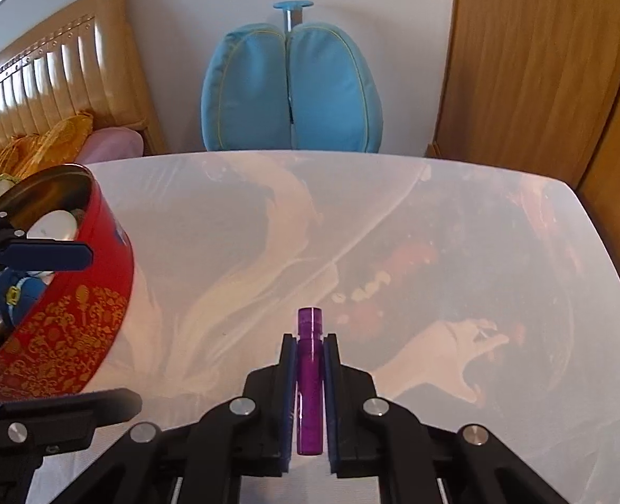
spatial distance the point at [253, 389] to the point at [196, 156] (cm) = 38
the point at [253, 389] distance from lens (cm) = 9
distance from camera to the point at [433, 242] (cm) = 28
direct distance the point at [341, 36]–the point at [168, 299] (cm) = 67
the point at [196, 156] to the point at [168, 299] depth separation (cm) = 15
